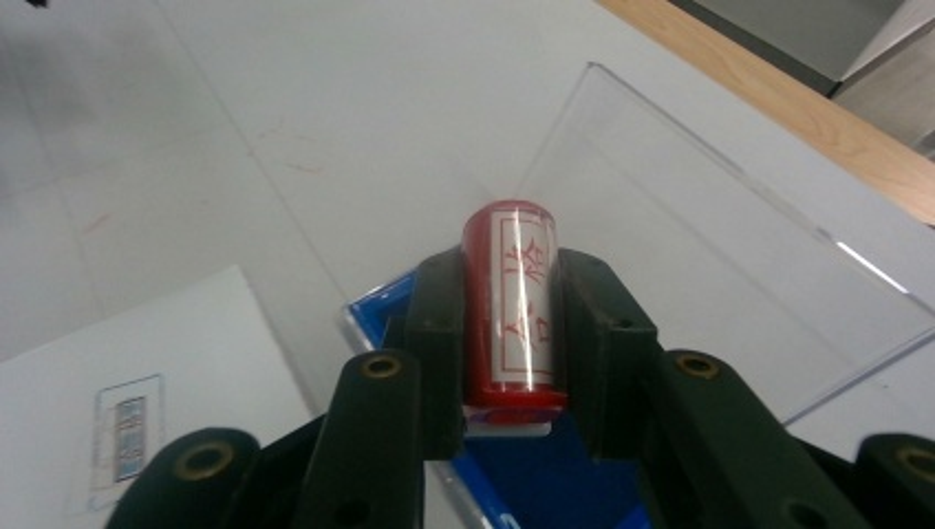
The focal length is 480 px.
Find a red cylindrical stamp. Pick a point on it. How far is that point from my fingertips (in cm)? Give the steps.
Where the fingertips would meet: at (504, 300), depth ≈ 11.2 cm
Red cylindrical stamp: at (514, 391), depth ≈ 8.5 cm
Ahead = object depth - fingertip depth = 8.5 - 11.2 = -2.7 cm
Right of the fingertips ≈ 0.0 cm
Down from the fingertips ≈ 1.4 cm
Total distance = √(ahead² + right² + down²) = √((-2.7)² + 0.0² + 1.4²) = 3.0 cm
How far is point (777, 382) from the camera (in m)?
0.209
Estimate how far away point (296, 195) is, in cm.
25.0
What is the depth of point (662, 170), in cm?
20.3
